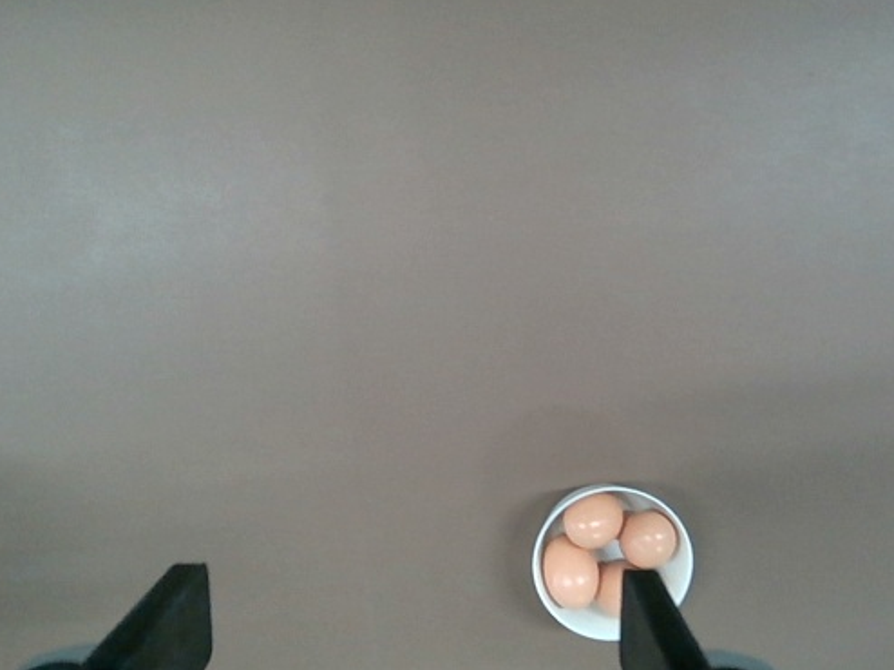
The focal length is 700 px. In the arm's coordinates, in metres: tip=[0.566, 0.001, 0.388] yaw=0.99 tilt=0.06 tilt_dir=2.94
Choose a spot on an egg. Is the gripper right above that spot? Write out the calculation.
Egg: pixel (569, 565)
Going straight down, the gripper lands at: (459, 373)
Offset right in the picture ≈ 0.080 m
Offset up in the picture ≈ -0.139 m
Picture right, in the arm's axes = (cos(yaw), sin(yaw)) = (cos(0.99), sin(0.99)) = (0.549, 0.836)
Picture up, in the arm's axes = (-sin(yaw), cos(yaw)) = (-0.836, 0.549)
Move = offset right · picture right + offset up · picture up = 0.080 · (0.549, 0.836) + (-0.139) · (-0.836, 0.549) = (0.160, -0.009) m
New position = tip + move = (0.566, 0.001) + (0.160, -0.009) = (0.726, -0.008) m
Distance to move = √(0.160² + (-0.009)²) = 0.160 m
Lined up (within 0.02 m)? 0.160 ≥ 0.02, so no
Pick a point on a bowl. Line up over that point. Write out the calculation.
Bowl: pixel (590, 623)
Going straight down, the gripper lands at: (459, 373)
Offset right in the picture ≈ 0.097 m
Offset up in the picture ≈ -0.184 m
Picture right, in the arm's axes = (cos(yaw), sin(yaw)) = (cos(0.99), sin(0.99)) = (0.549, 0.836)
Picture up, in the arm's axes = (-sin(yaw), cos(yaw)) = (-0.836, 0.549)
Move = offset right · picture right + offset up · picture up = 0.097 · (0.549, 0.836) + (-0.184) · (-0.836, 0.549) = (0.207, -0.020) m
New position = tip + move = (0.566, 0.001) + (0.207, -0.020) = (0.773, -0.019) m
Distance to move = √(0.207² + (-0.020)²) = 0.208 m
Lined up before the move (within 0.02 m)? 0.208 ≥ 0.02, so no
